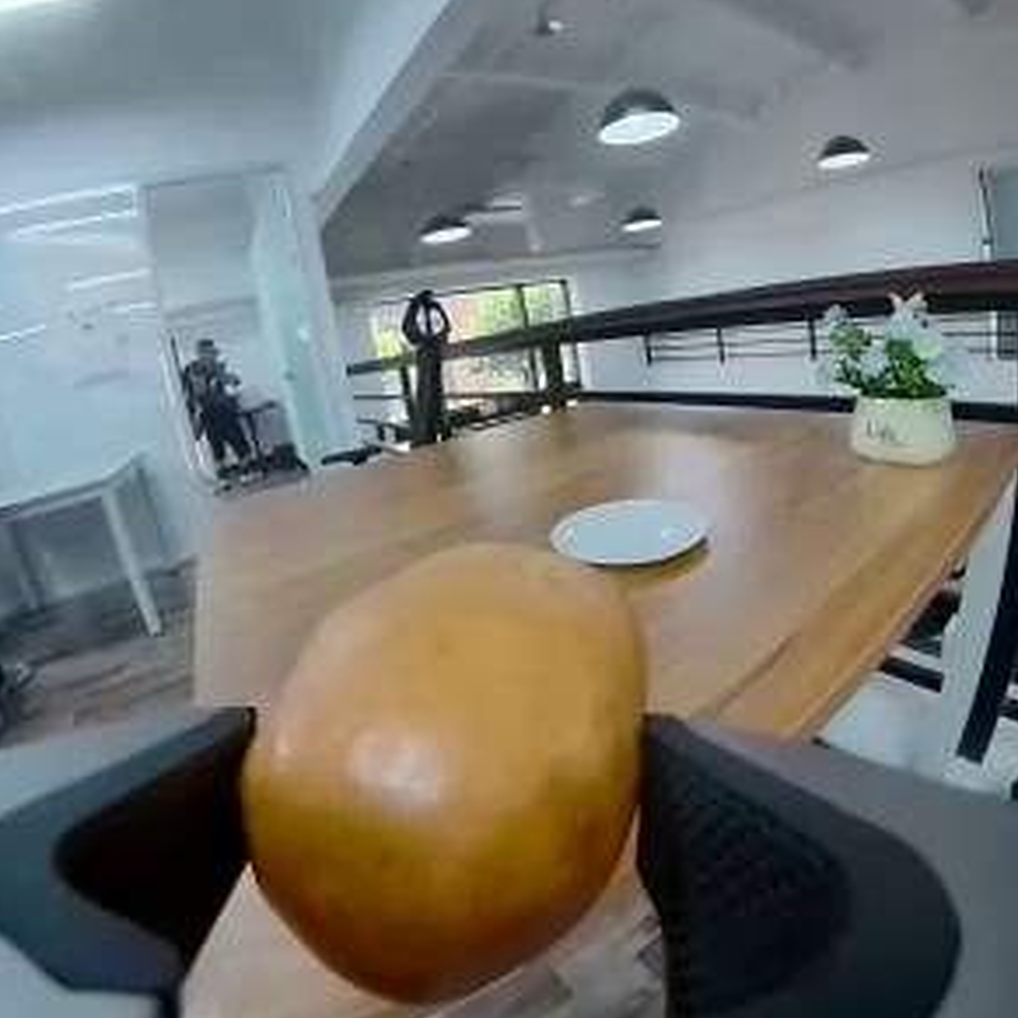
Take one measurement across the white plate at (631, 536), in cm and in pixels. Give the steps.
True span ≈ 15.5 cm
Edges: (550, 533), (704, 533)
Apparent span = 704 − 550 = 154 px
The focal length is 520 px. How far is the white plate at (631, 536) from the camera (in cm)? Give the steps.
Depth = focal length × true span ÷ apparent span = 520 × 15.5 ÷ 154 = 52.3 cm
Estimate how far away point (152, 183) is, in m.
2.747
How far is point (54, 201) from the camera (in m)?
2.530
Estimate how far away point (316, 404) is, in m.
3.602
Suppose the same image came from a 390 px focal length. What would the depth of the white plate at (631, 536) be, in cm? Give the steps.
Depth = focal length × true span ÷ apparent span = 390 × 15.5 ÷ 154 = 39.3 cm
